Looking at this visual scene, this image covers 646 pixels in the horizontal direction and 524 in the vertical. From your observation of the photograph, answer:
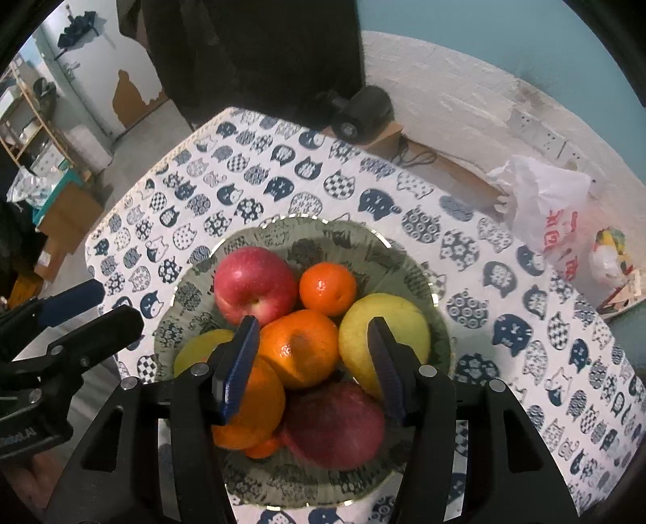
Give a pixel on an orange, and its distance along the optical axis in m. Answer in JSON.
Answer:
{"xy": [299, 347], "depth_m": 0.157}

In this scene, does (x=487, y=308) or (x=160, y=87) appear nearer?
(x=487, y=308)

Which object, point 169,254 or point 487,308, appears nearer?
point 487,308

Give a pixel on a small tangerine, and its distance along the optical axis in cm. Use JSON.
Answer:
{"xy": [328, 288], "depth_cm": 19.8}

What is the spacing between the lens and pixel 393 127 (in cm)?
72.6

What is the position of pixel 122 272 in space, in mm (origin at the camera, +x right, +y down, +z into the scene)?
(-282, 17, 290)

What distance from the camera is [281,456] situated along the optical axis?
0.166 meters

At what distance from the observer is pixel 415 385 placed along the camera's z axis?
68mm

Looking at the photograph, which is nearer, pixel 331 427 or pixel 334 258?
pixel 331 427

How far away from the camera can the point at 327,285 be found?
7.85 inches

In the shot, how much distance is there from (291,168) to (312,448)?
1.018ft

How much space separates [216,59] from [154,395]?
2.010 feet

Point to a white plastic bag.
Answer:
(541, 198)

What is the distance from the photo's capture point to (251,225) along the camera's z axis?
29.9 cm

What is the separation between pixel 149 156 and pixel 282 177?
1413 mm

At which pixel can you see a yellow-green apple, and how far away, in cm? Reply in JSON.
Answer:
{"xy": [409, 326], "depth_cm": 14.3}

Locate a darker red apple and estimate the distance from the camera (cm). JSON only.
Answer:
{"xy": [333, 423], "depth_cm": 12.3}

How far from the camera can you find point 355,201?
27.1 centimetres

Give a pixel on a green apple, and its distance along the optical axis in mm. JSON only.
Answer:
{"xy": [198, 351], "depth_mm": 173}

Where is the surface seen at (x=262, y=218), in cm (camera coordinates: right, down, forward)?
(-6.2, -5.3, 30.0)

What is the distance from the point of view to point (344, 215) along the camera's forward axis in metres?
0.272

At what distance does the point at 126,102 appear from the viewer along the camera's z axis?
1408mm

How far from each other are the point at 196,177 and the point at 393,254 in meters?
0.325
